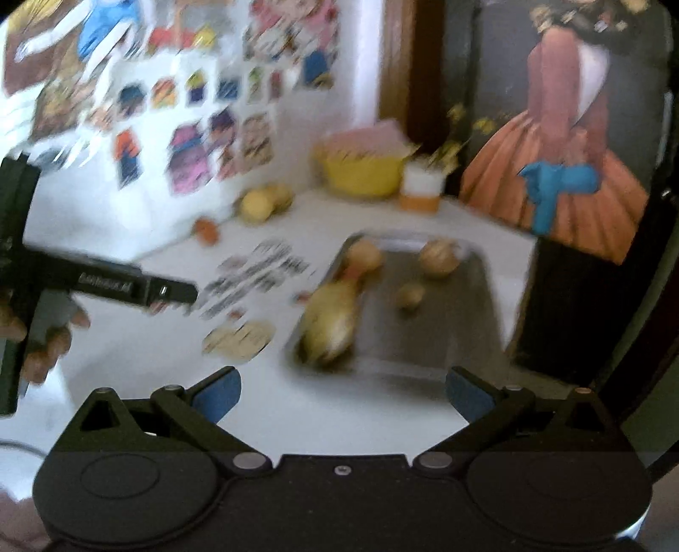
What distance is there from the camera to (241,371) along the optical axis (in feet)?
0.900

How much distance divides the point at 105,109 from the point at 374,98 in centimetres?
59.9

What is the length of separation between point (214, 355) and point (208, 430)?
0.793 ft

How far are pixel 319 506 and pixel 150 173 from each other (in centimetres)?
48.4

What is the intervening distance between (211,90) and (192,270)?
28.3cm

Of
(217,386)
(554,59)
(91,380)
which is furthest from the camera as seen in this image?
(554,59)

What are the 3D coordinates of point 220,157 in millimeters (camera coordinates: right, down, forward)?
(-198, -219, 462)

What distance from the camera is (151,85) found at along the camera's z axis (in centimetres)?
31.2

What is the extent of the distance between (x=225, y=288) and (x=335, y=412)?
219mm

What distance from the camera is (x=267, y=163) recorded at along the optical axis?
22.02 inches

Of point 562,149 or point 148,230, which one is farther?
point 562,149

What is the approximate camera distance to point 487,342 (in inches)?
11.68

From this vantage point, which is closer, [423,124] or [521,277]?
[521,277]

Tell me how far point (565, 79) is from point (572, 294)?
26.51 inches

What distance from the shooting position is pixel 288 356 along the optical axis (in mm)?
293

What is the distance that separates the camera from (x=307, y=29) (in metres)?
0.478

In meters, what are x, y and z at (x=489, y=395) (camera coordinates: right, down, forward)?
(0.047, 0.033, 0.088)

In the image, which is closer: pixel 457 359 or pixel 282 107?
pixel 457 359

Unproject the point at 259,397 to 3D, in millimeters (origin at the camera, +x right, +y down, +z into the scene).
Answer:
(-69, 91, 253)

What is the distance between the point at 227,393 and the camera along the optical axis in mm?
109

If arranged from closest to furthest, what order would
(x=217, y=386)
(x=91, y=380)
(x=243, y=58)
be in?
1. (x=217, y=386)
2. (x=91, y=380)
3. (x=243, y=58)

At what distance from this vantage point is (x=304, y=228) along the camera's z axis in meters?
0.525

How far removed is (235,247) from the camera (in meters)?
0.464
